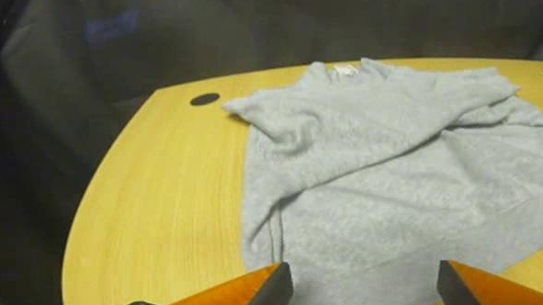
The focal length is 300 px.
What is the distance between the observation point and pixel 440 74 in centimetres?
48.2

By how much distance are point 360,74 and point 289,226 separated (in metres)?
0.416

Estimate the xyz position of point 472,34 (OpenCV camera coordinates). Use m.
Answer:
(0.502, -0.375, 0.587)

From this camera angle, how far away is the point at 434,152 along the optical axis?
0.261 meters

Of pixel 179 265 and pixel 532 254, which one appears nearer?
pixel 532 254

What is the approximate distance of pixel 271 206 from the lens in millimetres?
228

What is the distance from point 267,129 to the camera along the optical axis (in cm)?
33.2

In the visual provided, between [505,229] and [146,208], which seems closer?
[505,229]

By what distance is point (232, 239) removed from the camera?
226 mm

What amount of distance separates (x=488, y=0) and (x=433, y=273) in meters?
0.777

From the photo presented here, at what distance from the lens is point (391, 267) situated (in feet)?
0.544

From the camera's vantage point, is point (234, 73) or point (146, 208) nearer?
point (146, 208)

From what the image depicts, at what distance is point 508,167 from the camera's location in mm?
204

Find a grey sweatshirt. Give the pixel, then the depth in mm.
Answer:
(405,183), 226 mm

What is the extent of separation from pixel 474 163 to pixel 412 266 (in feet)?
0.448

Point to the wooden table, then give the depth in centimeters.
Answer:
(166,192), 30.0 centimeters

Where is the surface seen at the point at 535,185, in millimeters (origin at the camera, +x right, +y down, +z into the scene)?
(225, 32, 178)

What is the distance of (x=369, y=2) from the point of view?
59.8cm

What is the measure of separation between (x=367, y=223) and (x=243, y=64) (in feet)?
1.899
